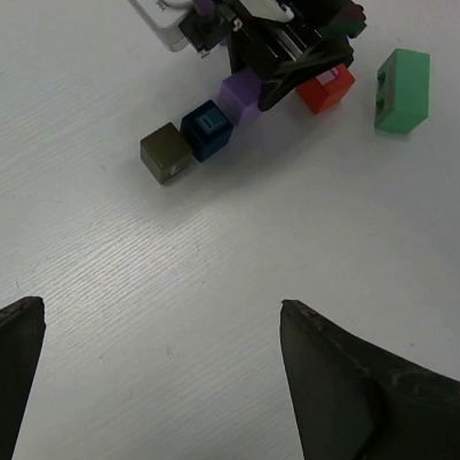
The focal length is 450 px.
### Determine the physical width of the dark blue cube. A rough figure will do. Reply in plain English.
Best guess: 3 cm.

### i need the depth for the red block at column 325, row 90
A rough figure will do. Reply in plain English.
About 35 cm.

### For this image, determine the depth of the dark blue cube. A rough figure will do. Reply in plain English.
The camera is 34 cm from the dark blue cube.

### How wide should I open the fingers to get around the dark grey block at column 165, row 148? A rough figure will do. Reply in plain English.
3 cm or so.

